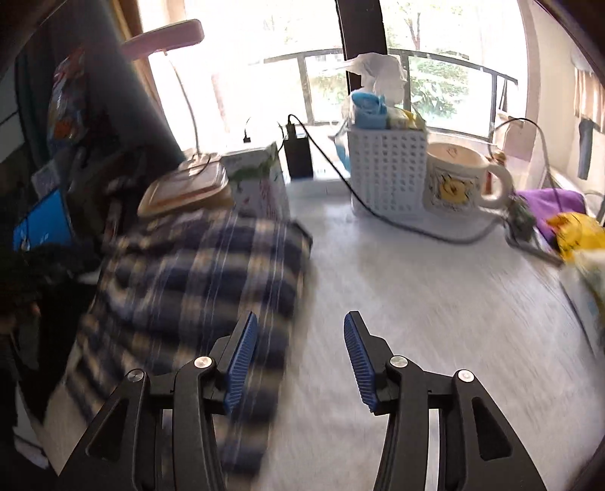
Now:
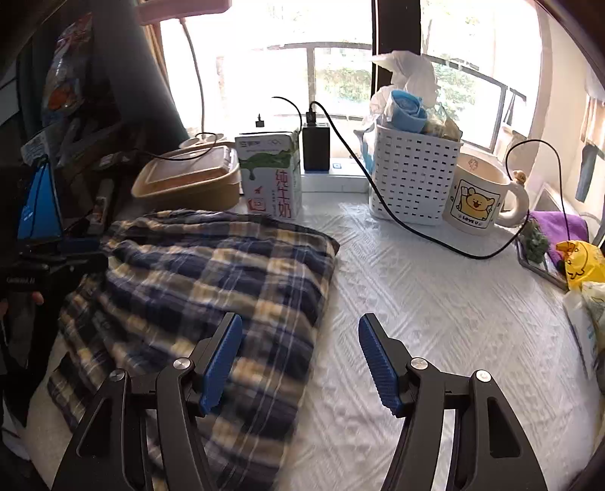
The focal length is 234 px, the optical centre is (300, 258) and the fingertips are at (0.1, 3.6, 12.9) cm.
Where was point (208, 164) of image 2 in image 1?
[203, 181]
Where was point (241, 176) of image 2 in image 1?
[231, 190]
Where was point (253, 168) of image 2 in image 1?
[240, 181]
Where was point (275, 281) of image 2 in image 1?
[255, 277]
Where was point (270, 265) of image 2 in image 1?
[250, 265]
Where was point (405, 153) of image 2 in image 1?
[374, 150]
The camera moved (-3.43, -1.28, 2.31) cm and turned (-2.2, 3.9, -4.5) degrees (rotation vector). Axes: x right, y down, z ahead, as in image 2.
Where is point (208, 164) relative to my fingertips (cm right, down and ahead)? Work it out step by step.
Match in image 1: (203, 181)
Lens distortion: large, but it mostly cancels out here
With the camera's turn undone = (203, 181) rotated by (2.2, -3.9, 4.5) degrees = (189, 160)
Disparity in x = 189 - 208 = -19 px
Pixels from centre = 189 - 300 = -111 px
Depth = (focal length · move right - pixels from centre · move ahead) / disparity = (234 · (-3.43) - (-111) · 2.31) / (-19) = (-802.62 - (-256.41)) / (-19) = -546.21 / (-19) = 28.7 cm
Right of the camera ≈ -12.8 cm
Down from the camera ≈ -13.1 cm
Offset = (right, down, depth) - fingertips = (-12.8, -13.1, 28.7) - (0.1, 3.6, 12.9) = (-12.9, -16.7, 15.8) cm
Between the fingers? no
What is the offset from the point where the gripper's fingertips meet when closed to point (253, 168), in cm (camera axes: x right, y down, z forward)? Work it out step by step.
Match in image 1: (240, 181)
Lens distortion: too large to triangulate
Depth ≈ 24.4 cm
Right of the camera ≈ -5.2 cm
Down from the camera ≈ -10.1 cm
Offset = (right, down, depth) - fingertips = (-5.2, -10.1, 24.4) - (0.1, 3.6, 12.9) = (-5.3, -13.7, 11.5) cm
Between the fingers? no
